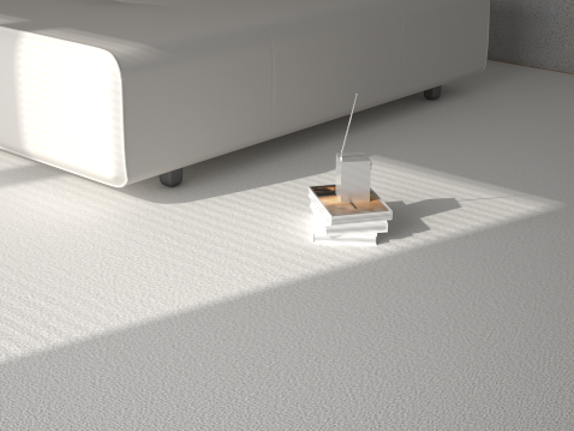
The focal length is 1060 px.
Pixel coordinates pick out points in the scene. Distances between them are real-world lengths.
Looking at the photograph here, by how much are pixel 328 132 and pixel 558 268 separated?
1.47m

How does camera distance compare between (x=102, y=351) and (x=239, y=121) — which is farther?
(x=239, y=121)

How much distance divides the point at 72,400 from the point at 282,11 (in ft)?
6.47

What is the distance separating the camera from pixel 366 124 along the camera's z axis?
434 cm

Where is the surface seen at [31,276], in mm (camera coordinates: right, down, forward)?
(-691, 163, 2949)

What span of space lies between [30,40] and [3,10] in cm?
49

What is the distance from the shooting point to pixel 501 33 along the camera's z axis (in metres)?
5.41

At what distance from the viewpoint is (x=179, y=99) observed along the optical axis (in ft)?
11.2

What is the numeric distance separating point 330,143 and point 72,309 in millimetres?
1596

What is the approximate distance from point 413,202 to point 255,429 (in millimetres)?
1419

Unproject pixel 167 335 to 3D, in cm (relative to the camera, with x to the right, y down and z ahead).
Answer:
(-29, 29, 262)

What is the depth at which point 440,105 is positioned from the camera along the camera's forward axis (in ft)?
15.2

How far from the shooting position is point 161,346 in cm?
257

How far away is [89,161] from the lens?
340 centimetres

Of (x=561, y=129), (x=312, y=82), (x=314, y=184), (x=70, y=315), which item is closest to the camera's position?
(x=70, y=315)

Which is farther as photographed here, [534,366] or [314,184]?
[314,184]

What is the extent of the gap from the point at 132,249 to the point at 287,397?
0.95 meters

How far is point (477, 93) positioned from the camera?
4.83 meters

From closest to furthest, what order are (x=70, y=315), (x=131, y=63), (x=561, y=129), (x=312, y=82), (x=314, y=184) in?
(x=70, y=315) → (x=131, y=63) → (x=314, y=184) → (x=312, y=82) → (x=561, y=129)

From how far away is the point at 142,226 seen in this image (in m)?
3.29

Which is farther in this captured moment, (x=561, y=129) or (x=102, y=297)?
(x=561, y=129)

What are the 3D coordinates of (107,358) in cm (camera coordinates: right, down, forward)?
(-41, 33, 252)

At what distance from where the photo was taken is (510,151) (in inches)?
157
